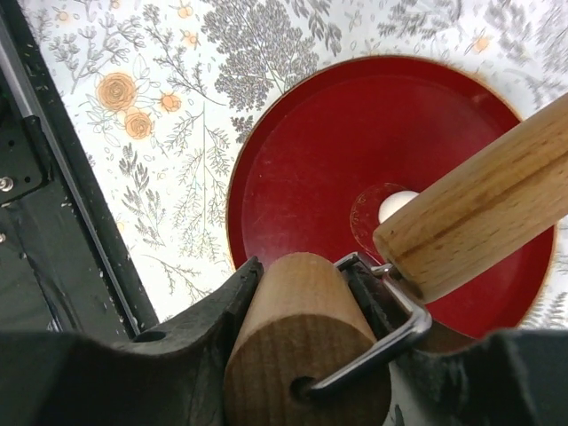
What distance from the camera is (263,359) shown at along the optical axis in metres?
0.069

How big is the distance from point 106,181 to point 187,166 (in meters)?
0.084

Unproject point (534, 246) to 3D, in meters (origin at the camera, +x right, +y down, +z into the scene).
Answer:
(0.238, 0.032, 0.349)

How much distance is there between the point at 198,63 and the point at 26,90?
0.584ft

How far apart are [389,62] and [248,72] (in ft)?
0.449

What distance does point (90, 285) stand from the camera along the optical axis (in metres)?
0.389

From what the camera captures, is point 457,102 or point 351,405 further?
point 457,102

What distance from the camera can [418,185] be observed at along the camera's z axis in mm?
366

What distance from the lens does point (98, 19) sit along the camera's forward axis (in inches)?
15.78

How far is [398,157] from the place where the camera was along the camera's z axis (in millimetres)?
368

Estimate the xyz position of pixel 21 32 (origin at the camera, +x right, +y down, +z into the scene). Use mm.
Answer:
(-268, -185, 407)

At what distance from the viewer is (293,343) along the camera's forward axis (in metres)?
0.069

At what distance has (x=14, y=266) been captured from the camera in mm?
394

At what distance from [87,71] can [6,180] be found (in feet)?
0.441

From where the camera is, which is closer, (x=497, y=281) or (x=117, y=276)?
(x=497, y=281)

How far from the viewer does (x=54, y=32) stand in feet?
1.326

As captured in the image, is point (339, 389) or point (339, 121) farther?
point (339, 121)

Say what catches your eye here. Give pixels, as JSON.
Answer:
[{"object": "dough", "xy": [396, 204]}]
